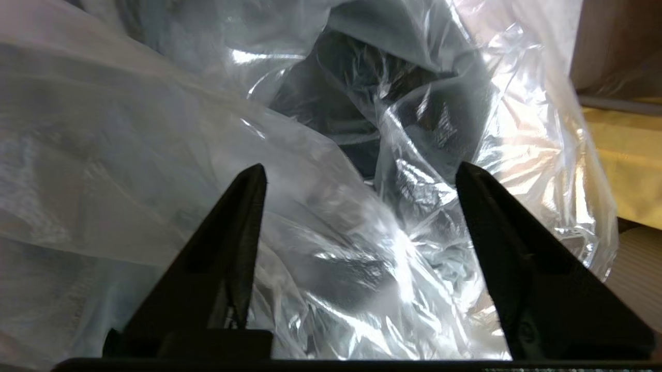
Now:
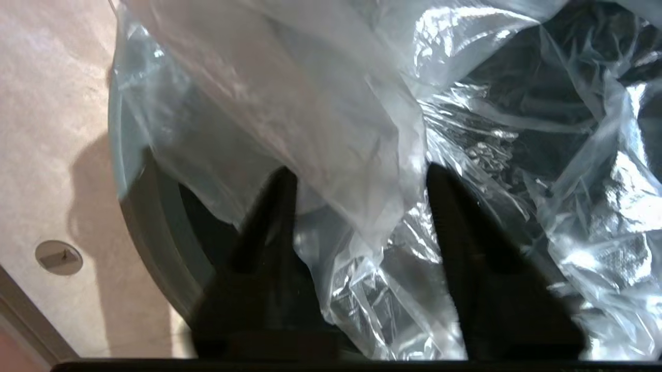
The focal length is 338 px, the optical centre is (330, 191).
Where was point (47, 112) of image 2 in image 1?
out of view
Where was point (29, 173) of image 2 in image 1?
out of view
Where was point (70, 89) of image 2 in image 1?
out of view
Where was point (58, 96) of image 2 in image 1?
out of view
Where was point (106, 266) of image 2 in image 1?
out of view
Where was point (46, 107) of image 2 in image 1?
out of view
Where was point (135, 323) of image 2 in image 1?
out of view
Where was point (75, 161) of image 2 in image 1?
out of view
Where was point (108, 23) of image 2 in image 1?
out of view
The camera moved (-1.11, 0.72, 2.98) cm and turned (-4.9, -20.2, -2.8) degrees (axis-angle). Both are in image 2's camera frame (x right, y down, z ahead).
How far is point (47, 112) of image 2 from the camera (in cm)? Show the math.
Match in image 1: out of view, so can't triangulate
Depth ~ 40.3 cm
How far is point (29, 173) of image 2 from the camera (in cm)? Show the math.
Match in image 1: out of view, so can't triangulate
Depth ~ 43.0 cm
